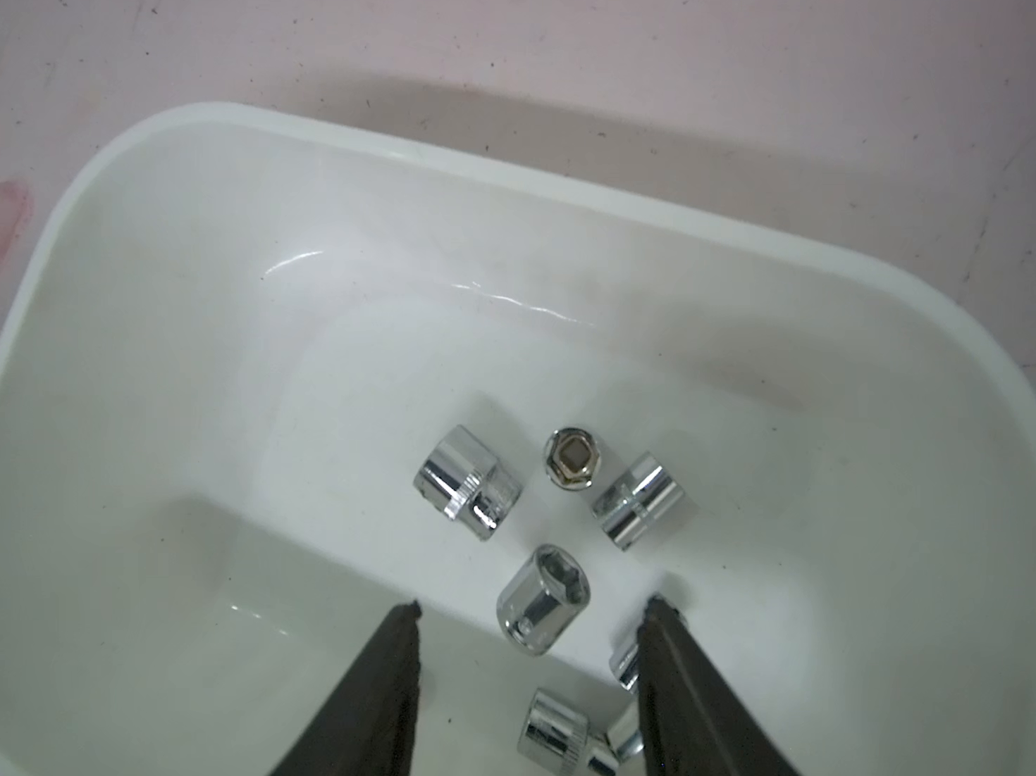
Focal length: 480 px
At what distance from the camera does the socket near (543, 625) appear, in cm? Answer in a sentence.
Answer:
From the viewpoint of this photo, the socket near (543, 625) is 15.0 centimeters away.
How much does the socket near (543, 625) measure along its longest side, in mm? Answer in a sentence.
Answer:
At its longest, the socket near (543, 625) measures roughly 32 millimeters.
